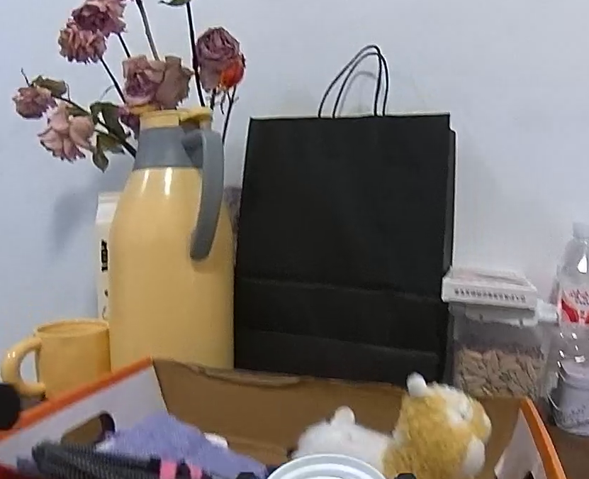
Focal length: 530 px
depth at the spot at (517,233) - 63.1 centimetres
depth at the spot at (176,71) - 58.6 centimetres
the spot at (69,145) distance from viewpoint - 60.8 centimetres
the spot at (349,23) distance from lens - 70.9 centimetres
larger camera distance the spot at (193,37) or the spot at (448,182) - the spot at (193,37)
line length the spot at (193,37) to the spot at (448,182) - 48.5 centimetres
